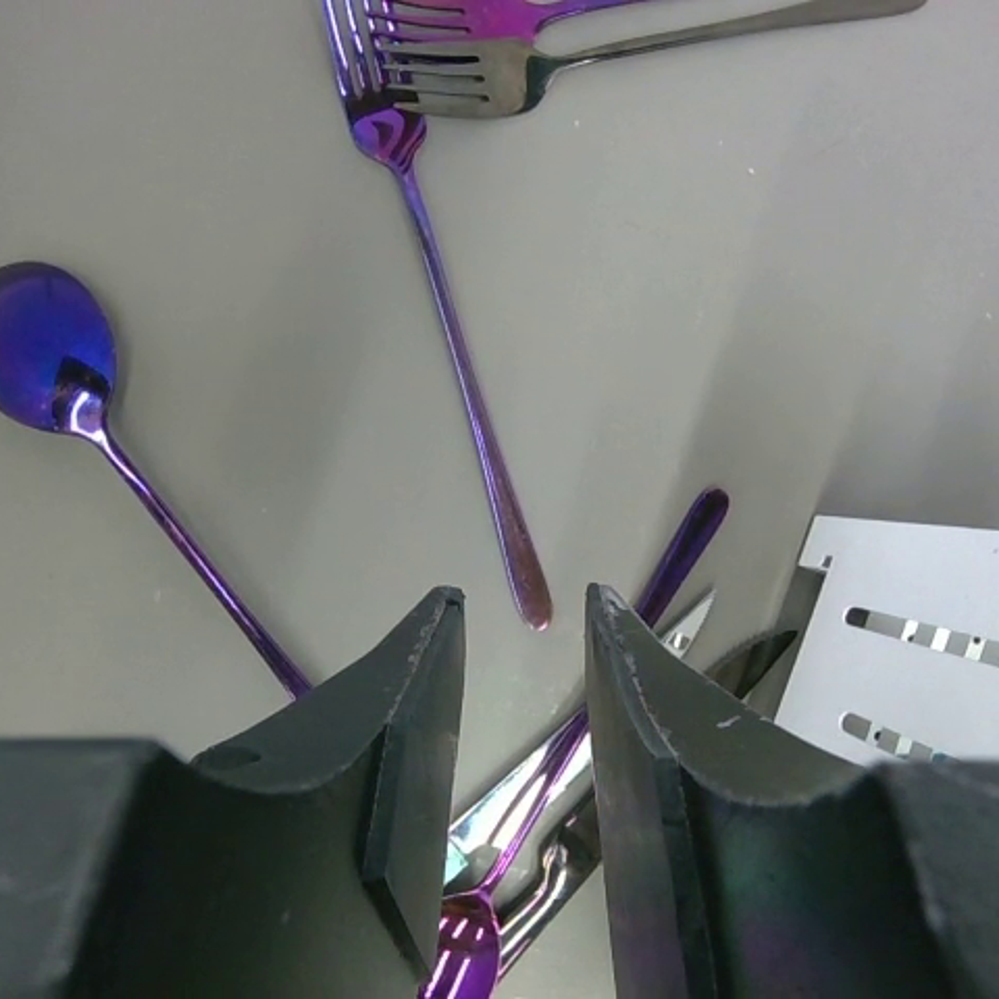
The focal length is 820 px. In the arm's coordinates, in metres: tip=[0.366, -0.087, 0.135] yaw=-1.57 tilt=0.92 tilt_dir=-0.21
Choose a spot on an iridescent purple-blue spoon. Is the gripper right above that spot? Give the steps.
Iridescent purple-blue spoon: pixel (36, 344)
Spot straight below the gripper: (429, 569)
Offset right in the image ≈ -0.114 m
Offset up in the image ≈ 0.066 m
Image right, in the arm's axes = (cos(yaw), sin(yaw)) = (cos(-1.57), sin(-1.57)) = (0.001, -1.000)
Image up, in the arm's axes = (-sin(yaw), cos(yaw)) = (1.000, 0.001)
Move = offset right × image right + offset up × image up = -0.114 × (0.001, -1.000) + 0.066 × (1.000, 0.001) = (0.066, 0.114) m
Goal = tip + move = (0.366, -0.087) + (0.066, 0.114) = (0.432, 0.027) m
Length of the move = √(0.066² + 0.114²) = 0.132 m
Lined up (within 0.02 m)? 0.132 ≥ 0.02, so no
